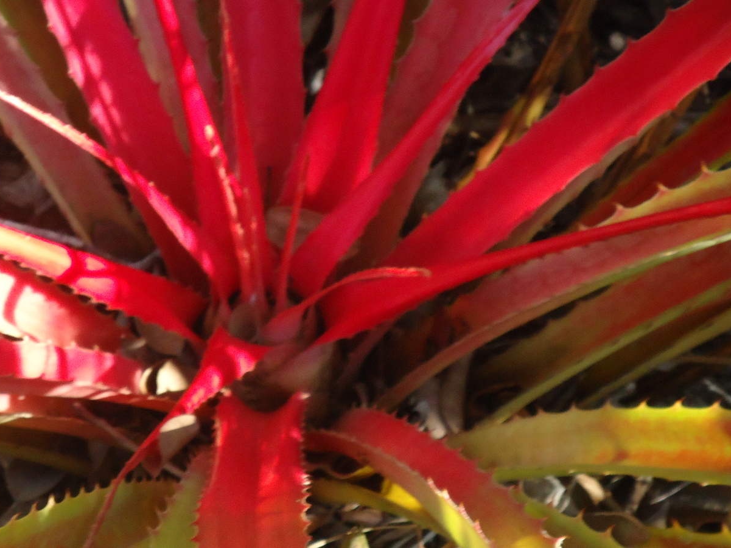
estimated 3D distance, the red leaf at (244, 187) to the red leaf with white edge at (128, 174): 7.9 centimeters
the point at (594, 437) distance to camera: 72.9 centimeters
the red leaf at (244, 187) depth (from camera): 71.3 centimeters
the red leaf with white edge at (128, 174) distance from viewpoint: 68.4 centimeters
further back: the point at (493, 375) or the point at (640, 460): The point at (493, 375)
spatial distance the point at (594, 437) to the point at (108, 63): 45.6 centimeters
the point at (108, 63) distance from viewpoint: 81.4 centimeters
